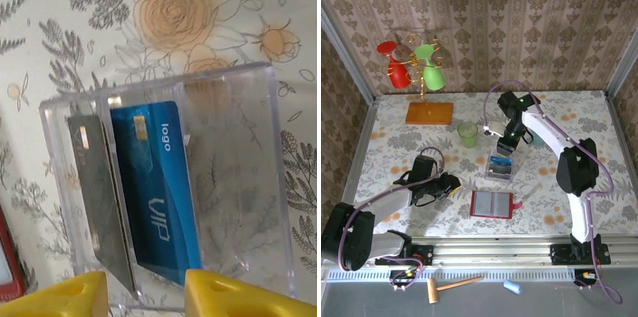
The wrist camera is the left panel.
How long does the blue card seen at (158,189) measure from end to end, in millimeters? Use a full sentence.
Measured along its longest side, the blue card seen at (158,189) is about 85 mm.
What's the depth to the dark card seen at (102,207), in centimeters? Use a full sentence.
From the lens, the dark card seen at (102,207) is about 16.8 cm away.
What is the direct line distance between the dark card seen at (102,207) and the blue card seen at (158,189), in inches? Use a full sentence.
The real-world distance between the dark card seen at (102,207) and the blue card seen at (158,189) is approximately 1.2 in.
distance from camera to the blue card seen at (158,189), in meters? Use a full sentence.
The distance between the lens and the blue card seen at (158,189) is 0.152 m.
